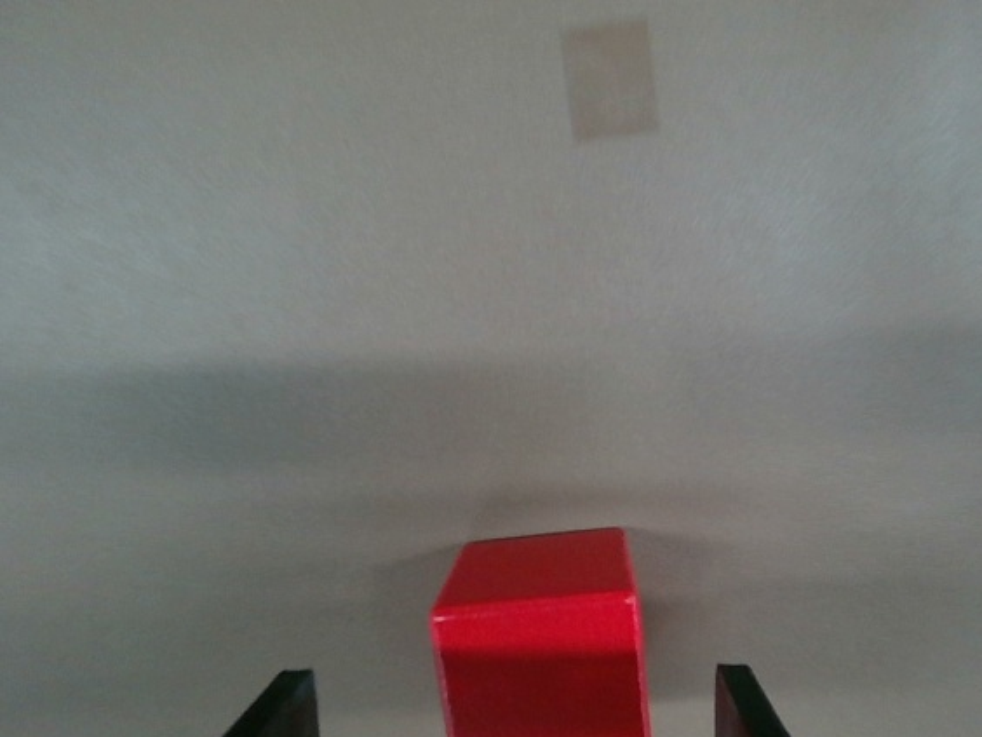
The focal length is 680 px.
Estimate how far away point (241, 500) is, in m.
0.196
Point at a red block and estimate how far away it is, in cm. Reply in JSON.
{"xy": [535, 619], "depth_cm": 15.9}
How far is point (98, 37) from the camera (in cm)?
17.5
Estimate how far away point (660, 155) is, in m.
0.179
